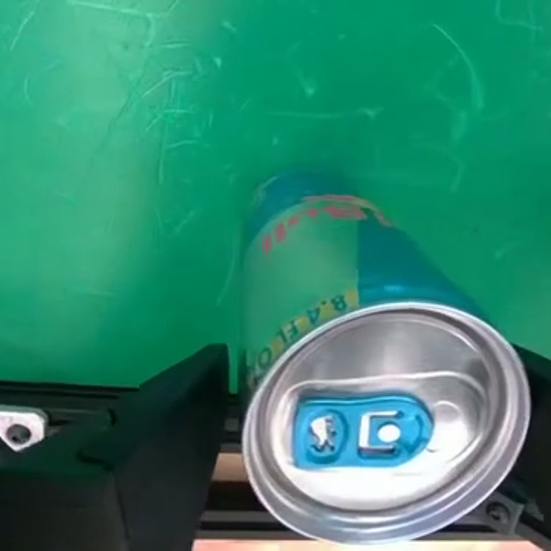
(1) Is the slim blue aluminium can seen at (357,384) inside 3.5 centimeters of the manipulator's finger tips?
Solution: yes
